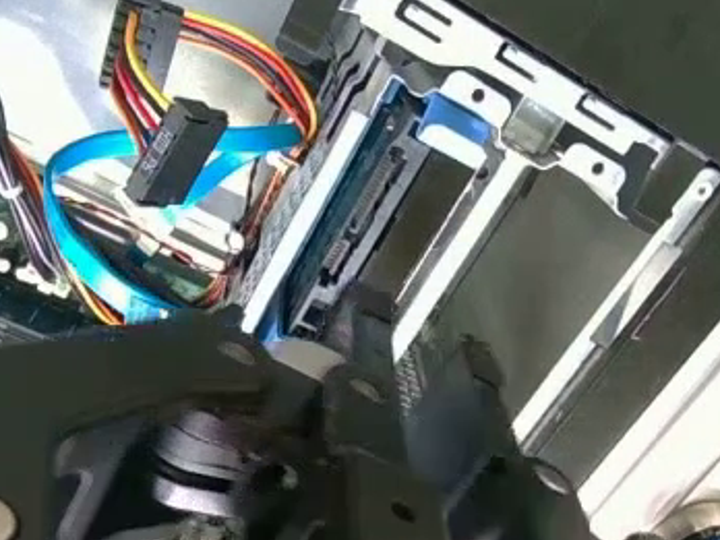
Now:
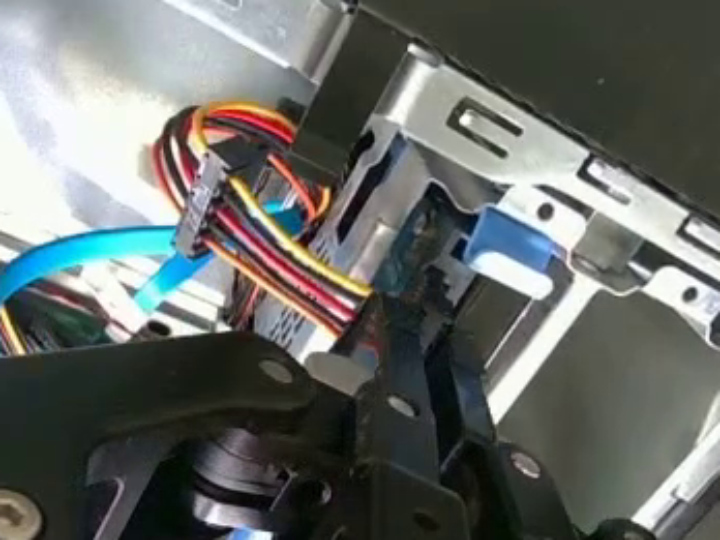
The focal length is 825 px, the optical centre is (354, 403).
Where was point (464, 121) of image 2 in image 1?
[408, 13]
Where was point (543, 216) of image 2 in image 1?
[476, 99]
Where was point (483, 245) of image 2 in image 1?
[431, 122]
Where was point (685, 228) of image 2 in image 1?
[583, 104]
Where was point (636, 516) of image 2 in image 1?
[562, 359]
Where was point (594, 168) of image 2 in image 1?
[508, 53]
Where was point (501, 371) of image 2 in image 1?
[452, 233]
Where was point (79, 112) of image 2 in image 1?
hidden
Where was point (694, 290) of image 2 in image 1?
[601, 165]
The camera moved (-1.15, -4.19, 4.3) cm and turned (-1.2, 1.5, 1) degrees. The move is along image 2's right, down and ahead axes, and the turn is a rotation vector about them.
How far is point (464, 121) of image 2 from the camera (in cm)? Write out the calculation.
Same point in image 1: (408, 13)
Lens distortion: small
With the camera's turn undone = (408, 13) rotated by (1.2, -1.5, -1) degrees = (380, -9)
Disparity in y = -9 − 121 = -130 px
Pixels from centre = -9 − 403 = -412 px
Depth = (focal length × move down − pixels from centre × move ahead) ÷ disparity = (825 × (-4.19) − (-412) × 4.3) ÷ (-130) = (-3456.75 − (-1771.6)) ÷ (-130) = -1685.15 ÷ (-130) = 13.0 cm
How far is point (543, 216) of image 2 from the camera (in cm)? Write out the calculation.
Same point in image 1: (476, 99)
Lens distortion: small
With the camera's turn undone = (476, 99) rotated by (1.2, -1.5, -1) degrees = (449, 78)
Disparity in y = 78 − 216 = -138 px
Pixels from centre = 78 − 403 = -325 px
Depth = (focal length × move down − pixels from centre × move ahead) ÷ disparity = (825 × (-4.19) − (-325) × 4.3) ÷ (-138) = (-3456.75 − (-1397.5)) ÷ (-138) = -2059.25 ÷ (-138) = 14.9 cm
